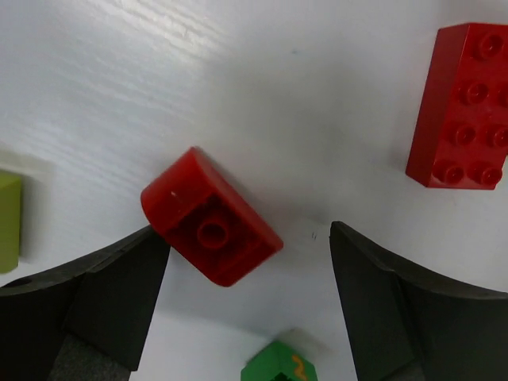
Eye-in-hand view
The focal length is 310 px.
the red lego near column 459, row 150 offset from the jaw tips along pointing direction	1.2cm.
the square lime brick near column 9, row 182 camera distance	13.0cm.
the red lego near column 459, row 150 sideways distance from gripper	8.6cm to the right.
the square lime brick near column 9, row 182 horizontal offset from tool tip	10.0cm to the left.
